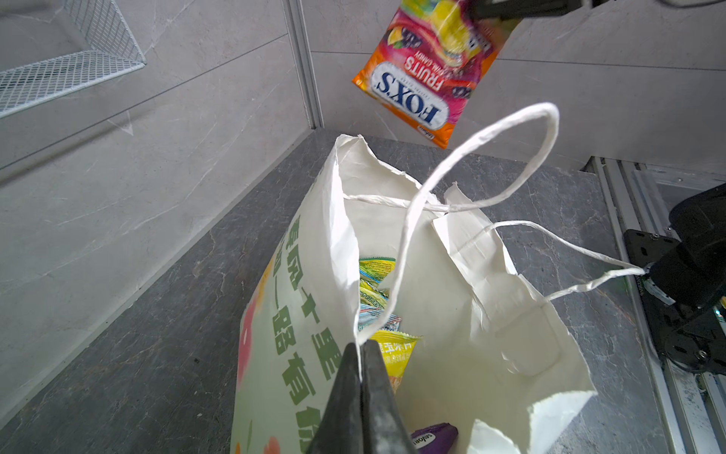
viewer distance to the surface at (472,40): 26.1cm
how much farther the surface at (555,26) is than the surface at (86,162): 11.0cm
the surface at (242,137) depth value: 58.7cm
